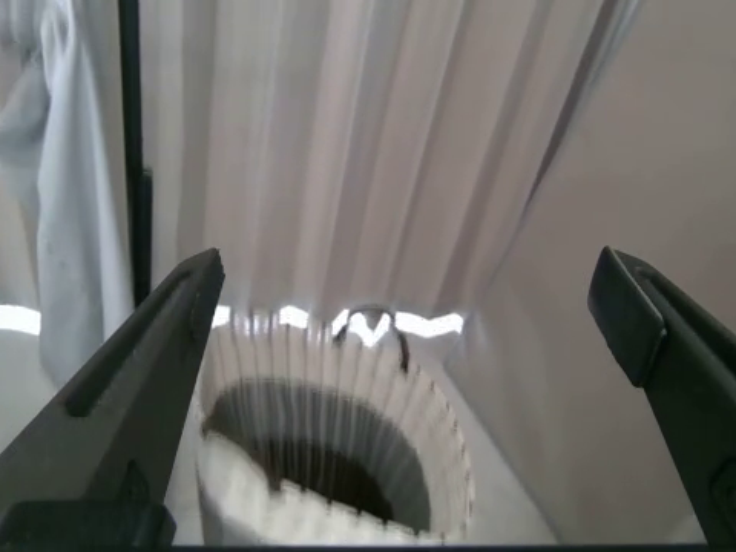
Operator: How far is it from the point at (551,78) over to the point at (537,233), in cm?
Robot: ~48.1 cm
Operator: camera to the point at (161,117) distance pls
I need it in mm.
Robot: ~1183 mm
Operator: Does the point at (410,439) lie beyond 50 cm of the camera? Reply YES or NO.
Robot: YES
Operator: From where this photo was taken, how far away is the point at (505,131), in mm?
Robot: ~1497 mm
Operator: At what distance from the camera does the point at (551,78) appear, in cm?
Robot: ~145.0 cm
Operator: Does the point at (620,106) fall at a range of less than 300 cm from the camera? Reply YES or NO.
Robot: YES
